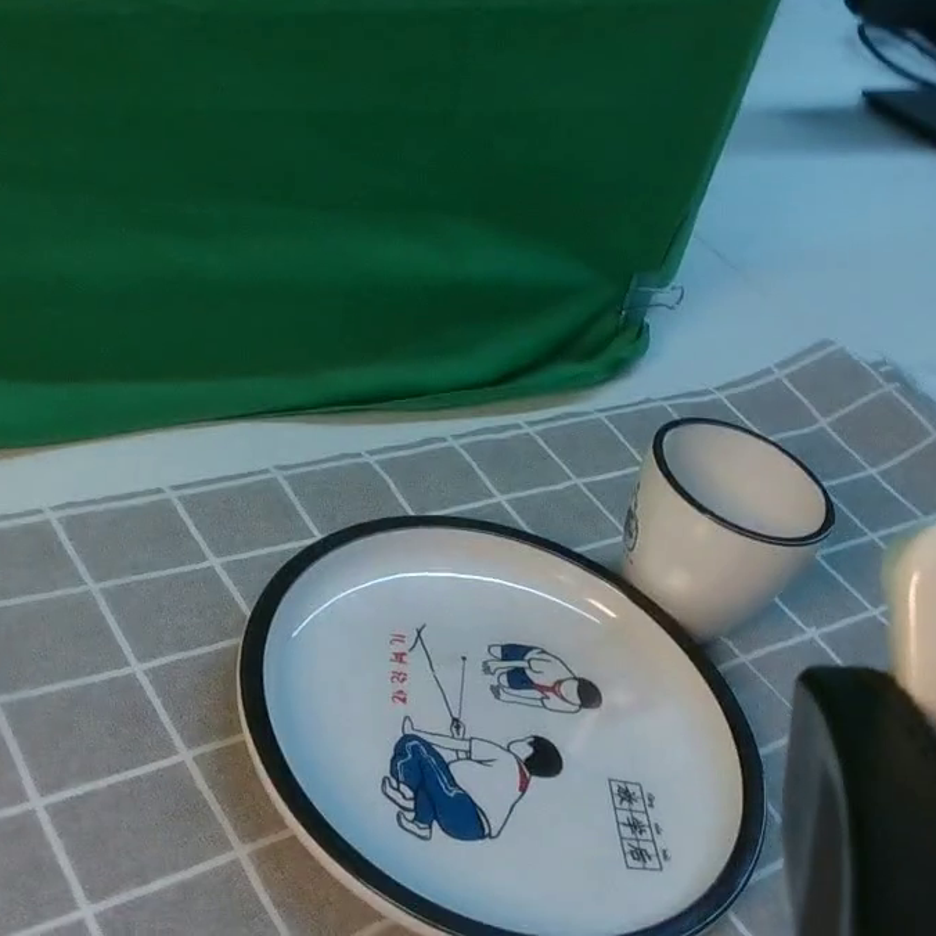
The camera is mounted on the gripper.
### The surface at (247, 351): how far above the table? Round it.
About 3 cm.

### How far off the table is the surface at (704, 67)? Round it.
About 17 cm.

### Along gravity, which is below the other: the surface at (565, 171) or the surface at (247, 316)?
The surface at (247, 316).

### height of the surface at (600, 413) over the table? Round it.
About 0 cm.

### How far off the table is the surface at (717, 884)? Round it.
About 2 cm.

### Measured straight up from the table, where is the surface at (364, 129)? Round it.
About 13 cm.

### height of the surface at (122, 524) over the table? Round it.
About 0 cm.

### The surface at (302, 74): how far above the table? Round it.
About 16 cm.

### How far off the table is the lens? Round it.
About 33 cm.

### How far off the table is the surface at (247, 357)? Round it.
About 3 cm.

